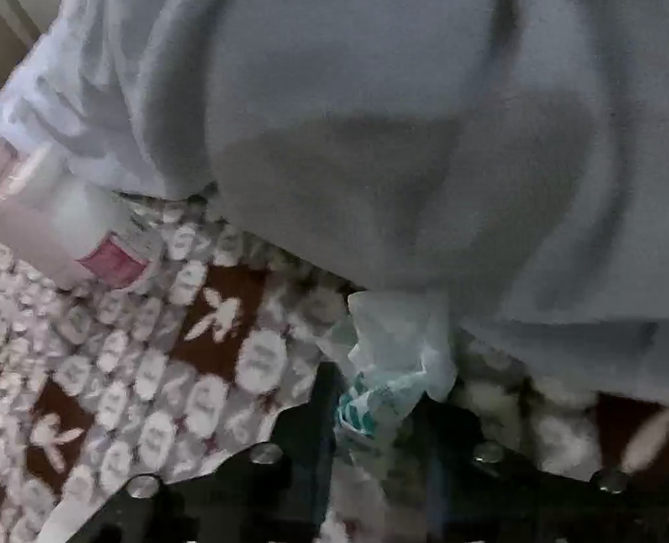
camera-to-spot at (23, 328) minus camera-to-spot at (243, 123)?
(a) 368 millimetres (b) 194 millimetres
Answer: b
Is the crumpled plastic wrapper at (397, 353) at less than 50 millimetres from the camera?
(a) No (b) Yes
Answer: a
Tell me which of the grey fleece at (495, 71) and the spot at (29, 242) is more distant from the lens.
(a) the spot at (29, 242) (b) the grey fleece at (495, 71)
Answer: a
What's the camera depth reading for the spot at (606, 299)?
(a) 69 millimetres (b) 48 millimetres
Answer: a
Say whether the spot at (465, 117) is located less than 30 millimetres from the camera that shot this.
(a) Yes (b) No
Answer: b
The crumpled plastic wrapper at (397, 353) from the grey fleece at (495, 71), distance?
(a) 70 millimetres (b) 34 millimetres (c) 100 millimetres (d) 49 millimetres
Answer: a
